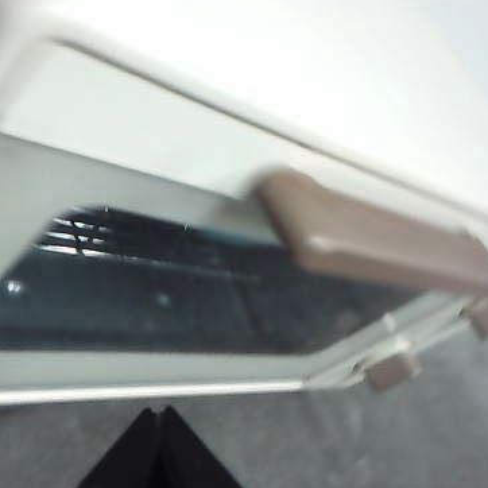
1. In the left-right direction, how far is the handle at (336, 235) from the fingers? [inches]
Right 1.7 inches
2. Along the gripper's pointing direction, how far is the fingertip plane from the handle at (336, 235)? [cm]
4.4 centimetres
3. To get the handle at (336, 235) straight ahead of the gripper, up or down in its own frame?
Up
